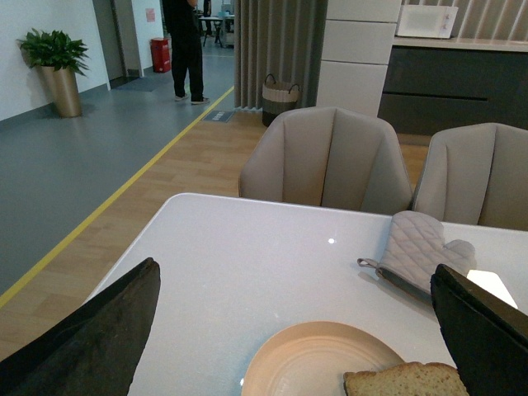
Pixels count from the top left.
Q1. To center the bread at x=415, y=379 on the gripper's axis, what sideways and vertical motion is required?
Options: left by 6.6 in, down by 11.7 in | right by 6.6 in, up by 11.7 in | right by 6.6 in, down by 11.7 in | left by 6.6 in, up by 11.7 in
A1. right by 6.6 in, down by 11.7 in

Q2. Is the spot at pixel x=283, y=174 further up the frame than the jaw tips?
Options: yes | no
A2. yes

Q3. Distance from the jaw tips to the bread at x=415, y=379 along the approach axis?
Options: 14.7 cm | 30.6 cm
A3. 14.7 cm

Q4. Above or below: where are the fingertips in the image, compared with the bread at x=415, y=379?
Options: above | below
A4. above

